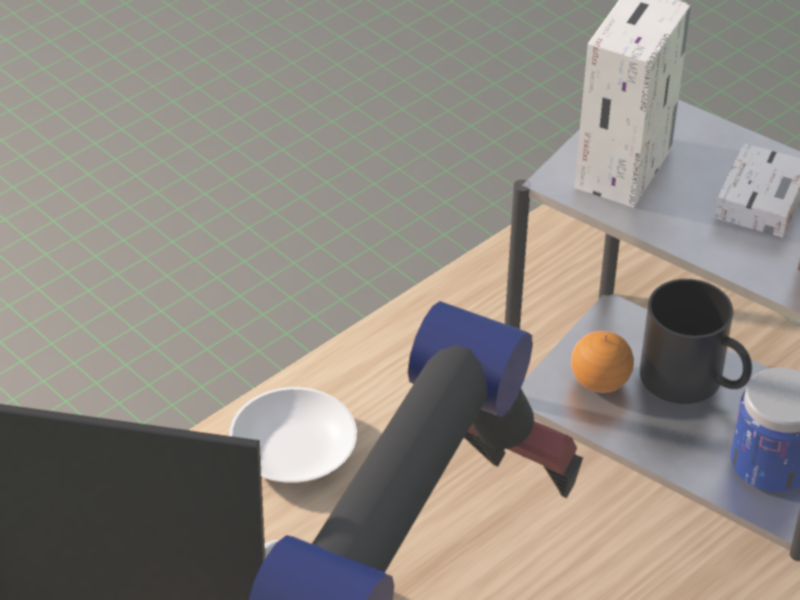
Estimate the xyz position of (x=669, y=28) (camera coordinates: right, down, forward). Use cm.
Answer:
(24.1, -24.3, 189.5)

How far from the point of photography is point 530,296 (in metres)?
2.33

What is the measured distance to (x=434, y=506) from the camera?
2111 mm

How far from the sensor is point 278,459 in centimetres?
214.7

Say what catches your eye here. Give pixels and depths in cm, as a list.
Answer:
- bowl [297,433]: 217.3 cm
- mug [687,357]: 215.2 cm

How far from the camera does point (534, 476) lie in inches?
84.29

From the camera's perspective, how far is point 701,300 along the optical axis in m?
2.21

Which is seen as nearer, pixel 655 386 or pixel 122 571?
pixel 122 571

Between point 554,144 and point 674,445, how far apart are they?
1.38 meters

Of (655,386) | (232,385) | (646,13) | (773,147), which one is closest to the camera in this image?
(646,13)

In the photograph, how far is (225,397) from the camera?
10.052 ft

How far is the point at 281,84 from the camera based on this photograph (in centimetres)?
358.6

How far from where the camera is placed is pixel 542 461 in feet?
6.10

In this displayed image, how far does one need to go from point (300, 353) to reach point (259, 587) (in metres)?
1.65

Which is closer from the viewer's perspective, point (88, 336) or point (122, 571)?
point (122, 571)

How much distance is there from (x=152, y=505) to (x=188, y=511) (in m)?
0.03

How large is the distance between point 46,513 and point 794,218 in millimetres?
759

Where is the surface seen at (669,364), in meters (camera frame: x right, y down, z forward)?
(0.276, 0.066, 2.167)
